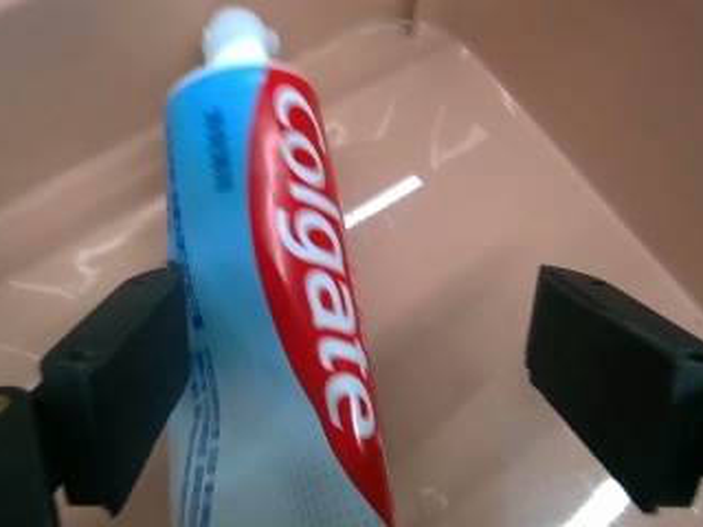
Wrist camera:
- Is the distance from the camera to pixel (x=40, y=286) smaller than the distance from the camera to pixel (x=214, y=266)? Return a boolean.
- false
- What depth would a depth sensor at the camera report for pixel (x=97, y=374), in mm?
- about 60 millimeters
- Estimate the distance that separates pixel (x=260, y=91) and pixel (x=40, y=286). (Unit: mm)
- about 82 millimeters
- What's the depth of pixel (x=159, y=139) in this frame, in mm?
- about 139 millimeters
